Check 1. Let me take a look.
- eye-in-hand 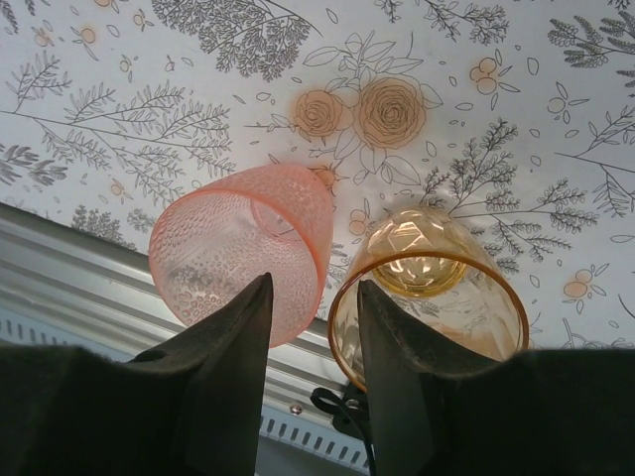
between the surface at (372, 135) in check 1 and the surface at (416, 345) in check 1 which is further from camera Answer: The surface at (372, 135) in check 1
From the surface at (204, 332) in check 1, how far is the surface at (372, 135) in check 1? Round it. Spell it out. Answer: Seven inches
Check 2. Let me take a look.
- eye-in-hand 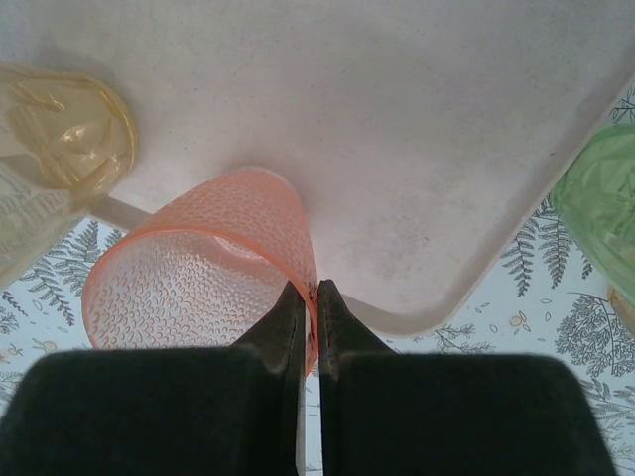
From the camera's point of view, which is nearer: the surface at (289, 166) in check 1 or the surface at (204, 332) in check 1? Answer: The surface at (204, 332) in check 1
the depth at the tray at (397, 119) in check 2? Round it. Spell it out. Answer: Eight inches
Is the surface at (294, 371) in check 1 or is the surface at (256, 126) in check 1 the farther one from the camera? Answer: The surface at (294, 371) in check 1
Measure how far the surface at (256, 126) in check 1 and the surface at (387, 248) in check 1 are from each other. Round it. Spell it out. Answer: Five inches
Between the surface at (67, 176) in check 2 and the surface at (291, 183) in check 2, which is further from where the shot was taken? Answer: The surface at (291, 183) in check 2
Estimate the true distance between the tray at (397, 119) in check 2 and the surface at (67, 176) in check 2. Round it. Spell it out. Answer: Six inches
